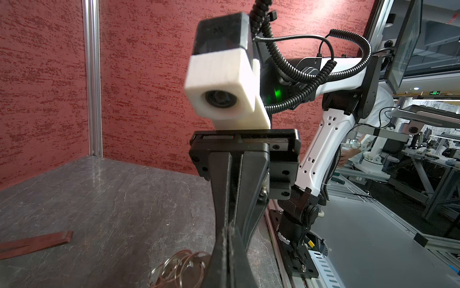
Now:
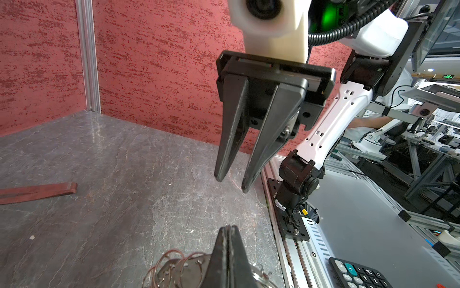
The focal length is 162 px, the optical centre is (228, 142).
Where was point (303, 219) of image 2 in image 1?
[310, 252]
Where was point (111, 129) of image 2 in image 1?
[111, 172]
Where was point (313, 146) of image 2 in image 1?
[307, 173]
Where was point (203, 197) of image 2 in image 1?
[202, 236]
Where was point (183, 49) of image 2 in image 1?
[180, 92]
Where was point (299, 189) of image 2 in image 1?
[299, 219]
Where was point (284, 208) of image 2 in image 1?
[288, 241]
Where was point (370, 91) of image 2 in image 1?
[350, 115]
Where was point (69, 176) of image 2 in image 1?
[66, 224]
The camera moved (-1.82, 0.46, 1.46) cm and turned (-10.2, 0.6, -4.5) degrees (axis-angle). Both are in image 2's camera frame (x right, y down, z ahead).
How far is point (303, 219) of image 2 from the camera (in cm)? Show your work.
Same point in image 1: (310, 252)
Lens distortion: small, but non-square pixels can throw off triangulation
Depth by eye ≈ 44.0 cm
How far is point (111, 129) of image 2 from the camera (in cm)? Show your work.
Same point in image 1: (111, 172)
Lens distortion: small
Without the rotation = (111, 172) rotated by (10.2, -0.6, 4.5) degrees = (109, 134)
Shift in y = 134 - 129 = 5 px, too small to triangulate
Depth by eye ≈ 56.8 cm
